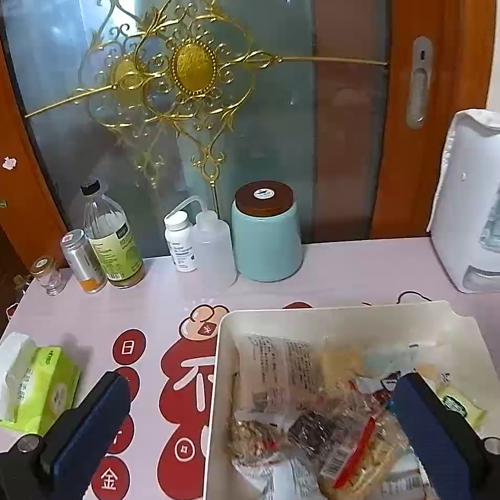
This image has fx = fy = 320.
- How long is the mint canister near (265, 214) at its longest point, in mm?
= 159
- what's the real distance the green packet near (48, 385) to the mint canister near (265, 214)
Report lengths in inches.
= 14.8
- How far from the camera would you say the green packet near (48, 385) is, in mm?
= 337
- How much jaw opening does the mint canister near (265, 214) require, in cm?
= 10.0
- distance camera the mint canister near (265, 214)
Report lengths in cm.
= 44.7
